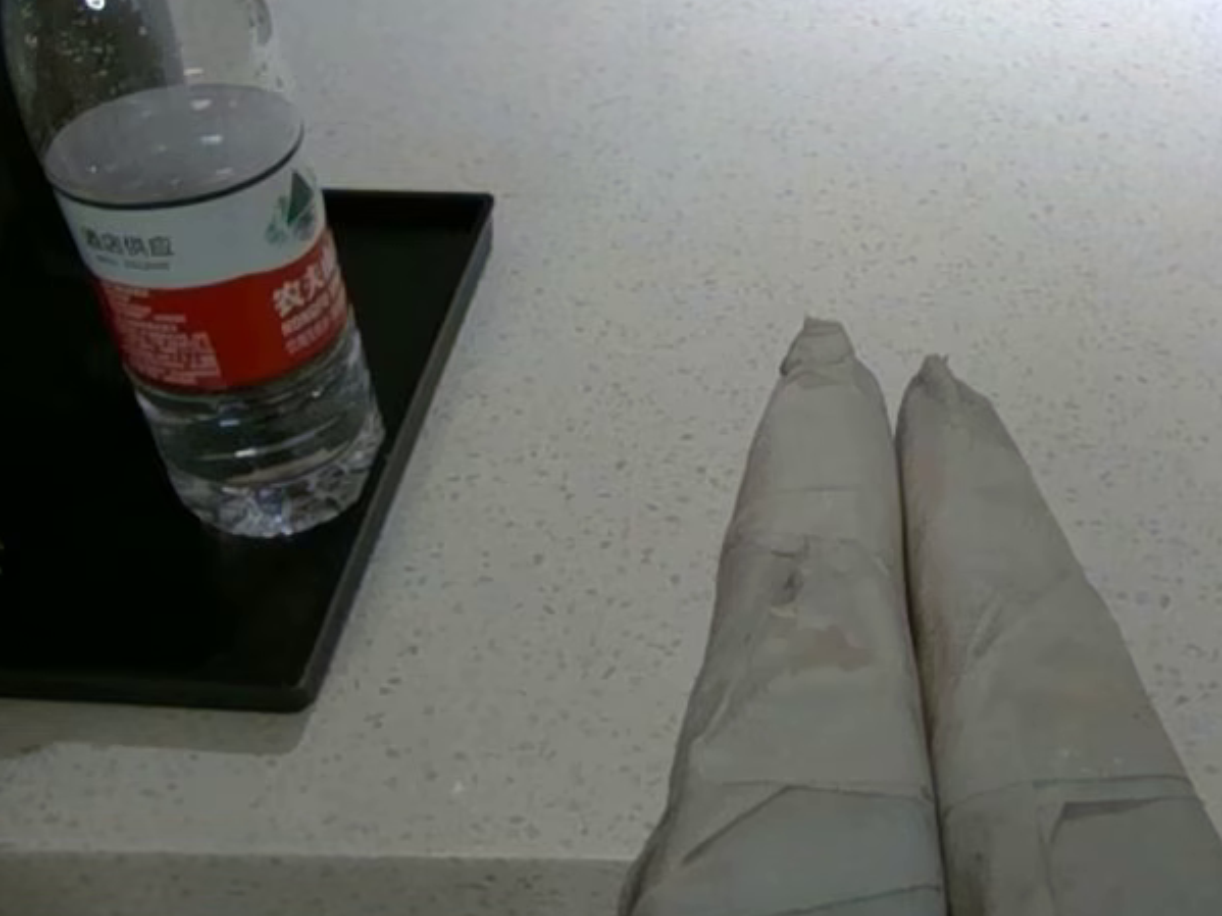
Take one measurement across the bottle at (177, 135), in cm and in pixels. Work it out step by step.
Physical size: about 6.2 cm
Edge pixels: (47, 177), (292, 100)
Apparent size = sqrt((292 - 47)^2 + (177 - 100)^2) = 257 px
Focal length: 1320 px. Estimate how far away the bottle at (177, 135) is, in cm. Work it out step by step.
Distance from the camera = focal length * physical size / apparent size = 1320 * 6.2 / 257 = 31.8 cm
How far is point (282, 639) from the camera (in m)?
0.37
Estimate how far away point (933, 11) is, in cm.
68.1
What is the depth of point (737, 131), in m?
0.59
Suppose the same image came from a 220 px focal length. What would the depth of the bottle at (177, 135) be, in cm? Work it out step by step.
Distance from the camera = focal length * physical size / apparent size = 220 * 6.2 / 257 = 5.3 cm
